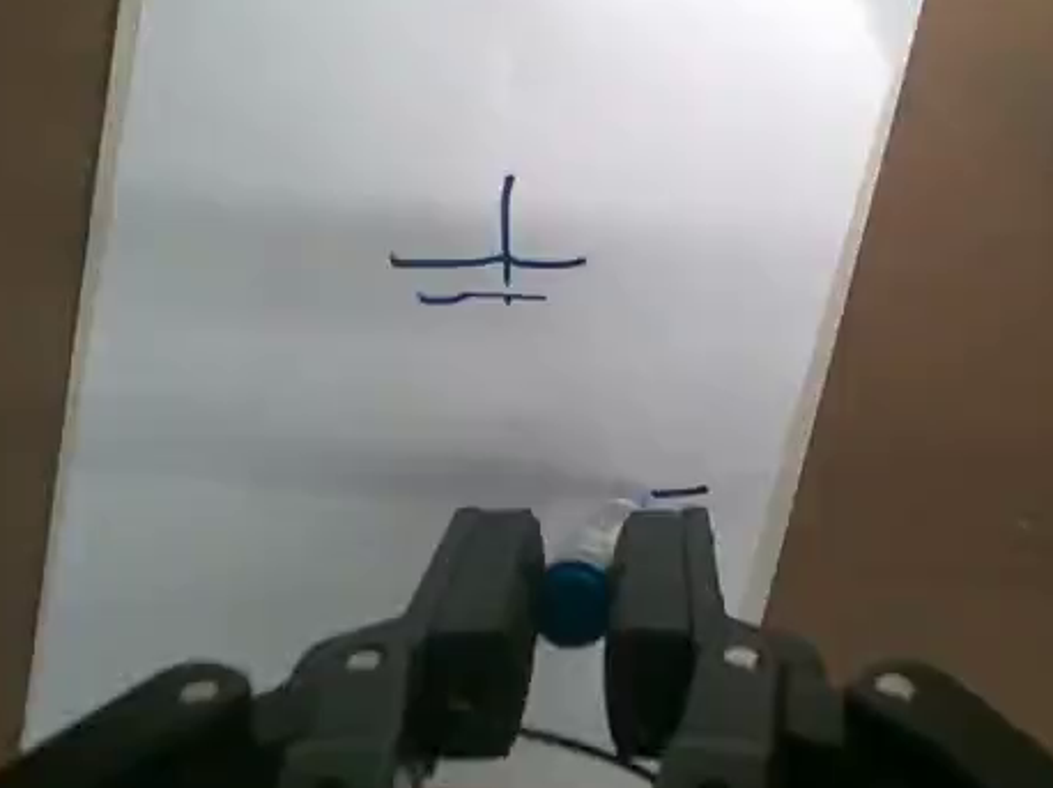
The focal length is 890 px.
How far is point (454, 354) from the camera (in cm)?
26.7
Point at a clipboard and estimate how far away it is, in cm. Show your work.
Location: (189, 550)
Edges: (93, 220), (835, 326)
Apparent size = √((835 - 93)² + (326 - 220)²) = 750 px
Physical size ≈ 22.1 cm
Depth = focal length × physical size / apparent size = 890 × 22.1 / 750 = 26.2 cm
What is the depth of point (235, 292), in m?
0.253
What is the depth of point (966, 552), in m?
0.315
